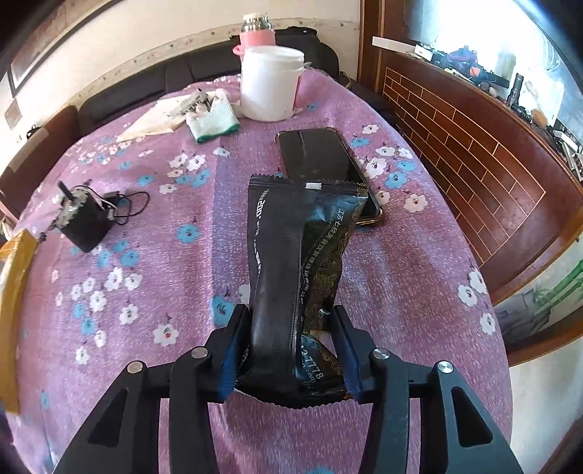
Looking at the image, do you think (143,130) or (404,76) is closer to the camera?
(143,130)

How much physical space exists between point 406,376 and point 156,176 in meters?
0.31

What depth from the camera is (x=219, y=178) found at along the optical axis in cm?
20.9

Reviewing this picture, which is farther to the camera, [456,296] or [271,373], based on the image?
[456,296]

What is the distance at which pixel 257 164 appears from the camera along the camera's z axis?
228 mm

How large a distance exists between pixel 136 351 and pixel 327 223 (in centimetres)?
16.1

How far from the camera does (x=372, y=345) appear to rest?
8.3 cm

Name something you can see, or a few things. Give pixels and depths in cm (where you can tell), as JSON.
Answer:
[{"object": "white glove", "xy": [211, 120], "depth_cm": 25.8}, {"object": "black phone", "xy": [324, 168], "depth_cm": 21.2}, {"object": "soft black packet", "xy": [299, 263], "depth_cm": 9.3}, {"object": "wooden ledge", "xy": [474, 153]}, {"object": "white tub", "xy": [272, 84], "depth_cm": 23.3}]

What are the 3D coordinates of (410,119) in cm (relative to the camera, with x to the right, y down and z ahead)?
(53.8, -58.2, 74.8)

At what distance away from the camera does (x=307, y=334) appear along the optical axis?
0.309ft

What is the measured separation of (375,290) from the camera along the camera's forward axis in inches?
5.90

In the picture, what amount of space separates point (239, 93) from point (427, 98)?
2.405ft

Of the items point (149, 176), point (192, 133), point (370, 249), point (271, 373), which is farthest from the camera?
point (192, 133)

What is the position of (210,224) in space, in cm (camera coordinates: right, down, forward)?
(-6.5, -2.4, 18.0)

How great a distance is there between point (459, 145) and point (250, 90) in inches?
27.98

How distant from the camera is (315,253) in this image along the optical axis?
0.323ft

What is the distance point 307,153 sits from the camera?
22.7cm

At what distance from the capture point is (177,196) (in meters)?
0.21
